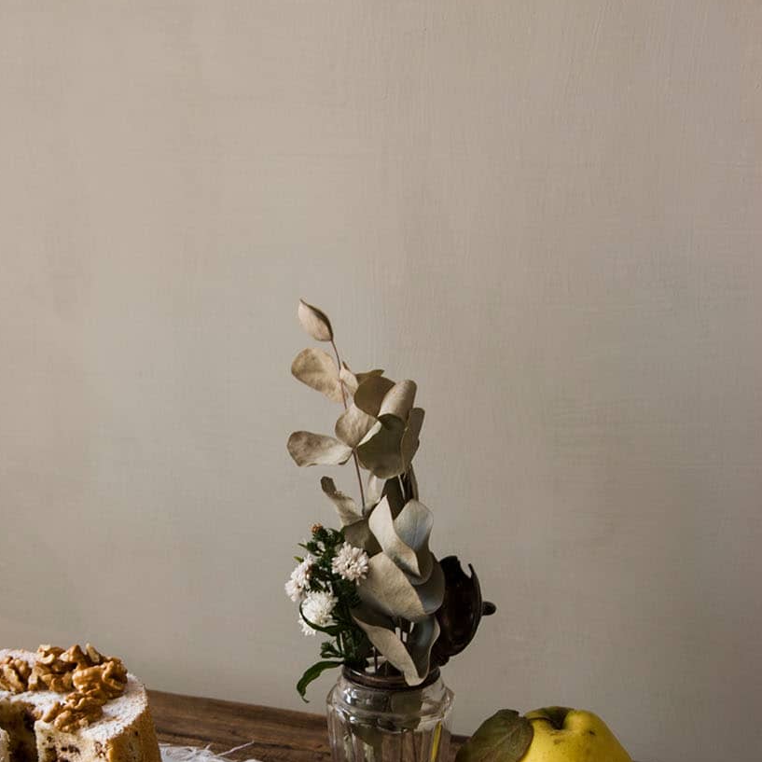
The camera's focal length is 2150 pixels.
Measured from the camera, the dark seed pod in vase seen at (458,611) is 1.402 m away.
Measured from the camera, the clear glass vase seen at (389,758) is 1.414 m away.
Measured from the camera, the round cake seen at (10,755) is 1.444 m away.
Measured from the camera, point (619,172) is 1.590 m away.
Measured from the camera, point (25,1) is 1.711 m away.
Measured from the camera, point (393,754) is 1.410 m away.
